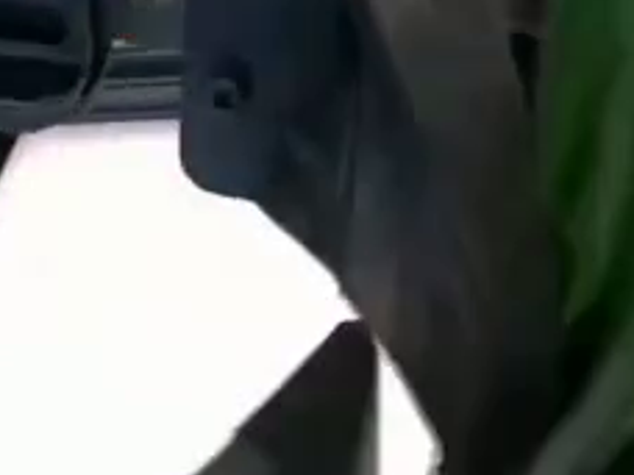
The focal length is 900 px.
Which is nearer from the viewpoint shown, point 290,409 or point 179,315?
point 290,409

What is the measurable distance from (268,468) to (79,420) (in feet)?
0.94

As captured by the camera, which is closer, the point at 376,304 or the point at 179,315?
the point at 376,304

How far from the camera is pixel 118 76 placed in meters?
0.55

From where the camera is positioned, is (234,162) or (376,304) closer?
(376,304)

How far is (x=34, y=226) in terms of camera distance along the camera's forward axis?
448 mm

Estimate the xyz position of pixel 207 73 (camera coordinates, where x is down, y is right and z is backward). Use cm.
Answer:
(-1.8, -1.2, -10.1)

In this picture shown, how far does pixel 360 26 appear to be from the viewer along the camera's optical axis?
78 millimetres

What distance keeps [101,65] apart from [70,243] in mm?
322

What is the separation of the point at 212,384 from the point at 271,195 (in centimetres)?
25.6

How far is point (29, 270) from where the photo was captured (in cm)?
41.7

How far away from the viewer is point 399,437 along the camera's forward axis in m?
0.33

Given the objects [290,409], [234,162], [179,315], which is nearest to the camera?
[290,409]

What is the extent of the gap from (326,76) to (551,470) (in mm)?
48

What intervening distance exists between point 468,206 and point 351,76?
0.03 metres

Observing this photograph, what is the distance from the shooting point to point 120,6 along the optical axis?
0.12 meters

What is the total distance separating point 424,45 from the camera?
72 mm

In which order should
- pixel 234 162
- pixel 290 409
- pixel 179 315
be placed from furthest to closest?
pixel 179 315, pixel 234 162, pixel 290 409

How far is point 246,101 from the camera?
0.10 metres

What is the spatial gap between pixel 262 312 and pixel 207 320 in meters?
0.02

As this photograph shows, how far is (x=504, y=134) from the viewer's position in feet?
0.23

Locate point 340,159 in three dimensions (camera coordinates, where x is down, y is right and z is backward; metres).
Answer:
(-0.008, 0.003, -0.098)

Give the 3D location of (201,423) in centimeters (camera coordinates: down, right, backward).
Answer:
(6.8, -4.2, -33.4)
